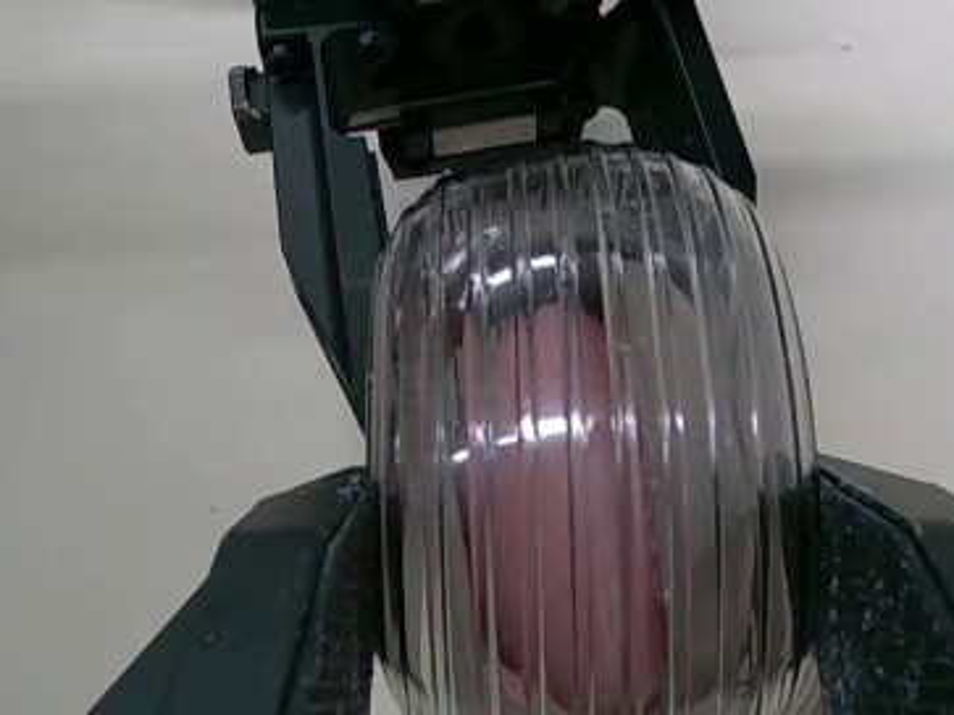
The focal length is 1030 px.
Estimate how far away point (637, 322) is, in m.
0.09
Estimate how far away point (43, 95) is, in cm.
25.8
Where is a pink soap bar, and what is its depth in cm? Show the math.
Position in the image: (563, 519)
Opposite edges: (538, 312), (579, 712)
Size in pixels = √((579 - 538)² + (712 - 312)²) = 402 px
Actual size ≈ 3.6 cm
Distance = focal length · actual size / size in pixels = 1030 · 3.6 / 402 = 9.2 cm
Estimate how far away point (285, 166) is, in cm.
15.1
